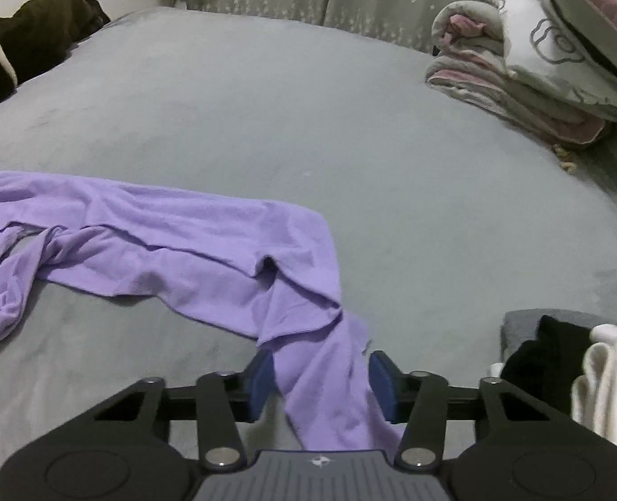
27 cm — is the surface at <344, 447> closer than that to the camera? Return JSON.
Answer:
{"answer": true}
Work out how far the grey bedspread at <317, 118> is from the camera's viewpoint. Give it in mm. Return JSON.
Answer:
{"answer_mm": 421}
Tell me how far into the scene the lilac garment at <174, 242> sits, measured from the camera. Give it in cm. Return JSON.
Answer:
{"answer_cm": 22.4}
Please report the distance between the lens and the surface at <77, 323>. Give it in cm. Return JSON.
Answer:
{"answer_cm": 17.2}
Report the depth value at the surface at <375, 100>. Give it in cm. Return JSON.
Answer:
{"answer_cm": 52.1}
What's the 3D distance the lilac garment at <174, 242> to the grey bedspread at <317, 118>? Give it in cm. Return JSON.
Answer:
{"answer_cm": 28.1}
